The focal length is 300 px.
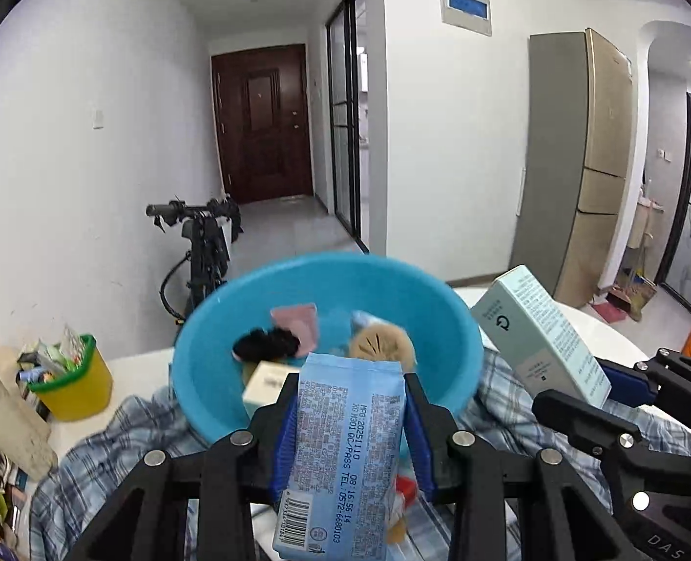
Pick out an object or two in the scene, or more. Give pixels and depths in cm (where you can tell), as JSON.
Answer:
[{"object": "light blue printed packet", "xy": [345, 456], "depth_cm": 9.0}, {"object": "bicycle", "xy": [201, 252]}, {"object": "blue basin", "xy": [205, 364], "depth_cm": 31.1}, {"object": "pink packet", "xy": [299, 320], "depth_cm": 39.7}]

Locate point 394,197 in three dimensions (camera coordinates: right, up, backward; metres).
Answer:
(0.249, 0.431, -1.494)

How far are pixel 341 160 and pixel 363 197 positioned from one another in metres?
0.48

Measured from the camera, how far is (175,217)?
30.65 inches

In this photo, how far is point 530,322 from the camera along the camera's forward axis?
0.10m

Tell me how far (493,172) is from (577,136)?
1.906 feet

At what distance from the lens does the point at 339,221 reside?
3.10 m

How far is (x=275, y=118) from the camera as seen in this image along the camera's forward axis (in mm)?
3364

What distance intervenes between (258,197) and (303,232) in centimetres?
140.1

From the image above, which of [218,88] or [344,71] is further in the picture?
[218,88]

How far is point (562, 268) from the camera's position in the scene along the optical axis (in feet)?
4.59

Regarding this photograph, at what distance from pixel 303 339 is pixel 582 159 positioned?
161.4cm

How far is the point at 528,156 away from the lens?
1481 mm

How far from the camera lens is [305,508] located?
8.2 centimetres

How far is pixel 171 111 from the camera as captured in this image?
161.5cm

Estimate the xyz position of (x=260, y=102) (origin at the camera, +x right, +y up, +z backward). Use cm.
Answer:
(-107.2, 226.6, -321.2)

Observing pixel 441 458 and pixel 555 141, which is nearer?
pixel 441 458

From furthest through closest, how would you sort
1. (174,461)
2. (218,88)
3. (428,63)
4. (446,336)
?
(218,88) → (428,63) → (446,336) → (174,461)
